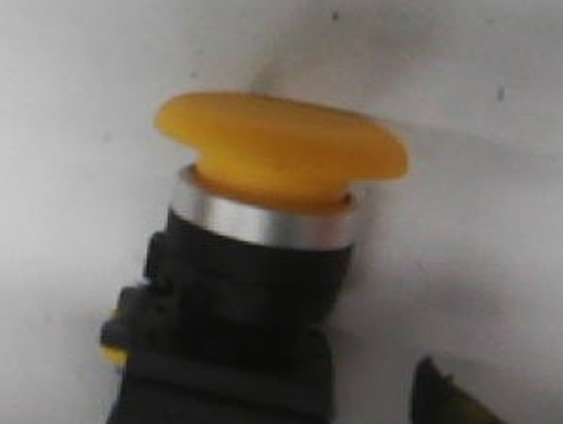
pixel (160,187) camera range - 162 millimetres
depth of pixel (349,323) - 168 millimetres
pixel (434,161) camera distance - 163 millimetres
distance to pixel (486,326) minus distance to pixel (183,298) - 27 millimetres
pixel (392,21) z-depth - 158 millimetres
